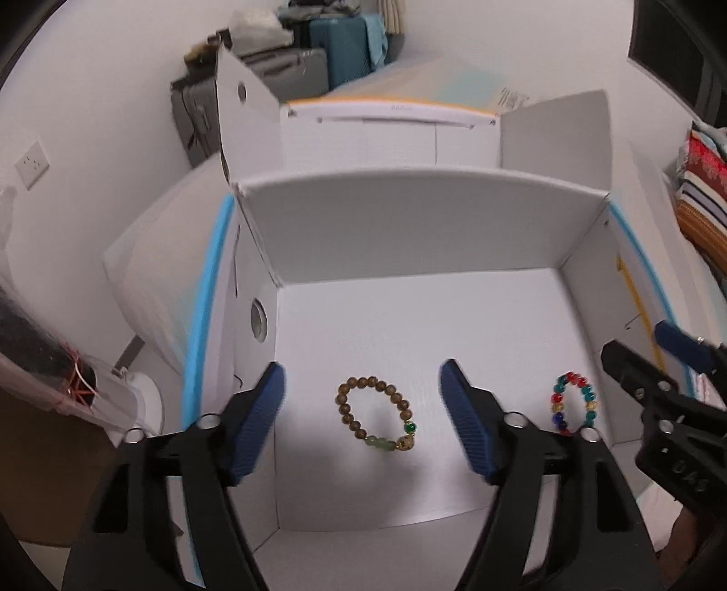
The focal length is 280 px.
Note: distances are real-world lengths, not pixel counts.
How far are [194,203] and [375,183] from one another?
27.9cm

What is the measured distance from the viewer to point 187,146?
616 millimetres

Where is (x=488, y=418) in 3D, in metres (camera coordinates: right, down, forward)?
(0.039, 0.037, 0.074)

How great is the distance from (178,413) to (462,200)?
91.4cm

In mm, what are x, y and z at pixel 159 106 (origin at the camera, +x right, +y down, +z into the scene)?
(-573, -546, 490)

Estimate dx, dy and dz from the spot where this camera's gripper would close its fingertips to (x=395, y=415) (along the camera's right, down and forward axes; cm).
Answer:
(2.6, 5.6, 7.3)

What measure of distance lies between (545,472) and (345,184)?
18.5 cm

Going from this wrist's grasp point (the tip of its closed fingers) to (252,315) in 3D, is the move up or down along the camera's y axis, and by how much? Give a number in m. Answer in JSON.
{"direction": "up", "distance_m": 0.023}

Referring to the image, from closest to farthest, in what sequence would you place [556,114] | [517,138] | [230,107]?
[230,107] → [556,114] → [517,138]

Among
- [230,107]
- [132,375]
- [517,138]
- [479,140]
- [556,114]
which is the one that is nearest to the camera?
[230,107]

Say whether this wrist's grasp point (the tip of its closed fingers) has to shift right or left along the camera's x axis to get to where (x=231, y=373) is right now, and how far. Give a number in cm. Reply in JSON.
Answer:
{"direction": "left", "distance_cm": 7.1}

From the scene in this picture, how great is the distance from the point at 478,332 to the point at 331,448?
6.40 inches

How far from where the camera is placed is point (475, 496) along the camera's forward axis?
165mm

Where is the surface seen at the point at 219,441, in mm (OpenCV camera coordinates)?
(-41, 41, 66)

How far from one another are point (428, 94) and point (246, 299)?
0.789 meters

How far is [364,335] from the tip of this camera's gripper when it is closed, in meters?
0.110

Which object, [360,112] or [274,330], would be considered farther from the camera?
[360,112]

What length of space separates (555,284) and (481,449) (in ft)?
0.924

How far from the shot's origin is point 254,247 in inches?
7.94

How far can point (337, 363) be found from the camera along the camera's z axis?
227mm

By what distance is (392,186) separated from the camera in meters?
0.180

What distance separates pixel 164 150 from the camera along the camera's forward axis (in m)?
0.589

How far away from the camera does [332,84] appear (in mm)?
739

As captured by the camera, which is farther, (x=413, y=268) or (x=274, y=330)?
(x=413, y=268)

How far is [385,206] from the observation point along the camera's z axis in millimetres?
195

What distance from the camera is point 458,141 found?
35.9 cm

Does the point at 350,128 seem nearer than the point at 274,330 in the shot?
No
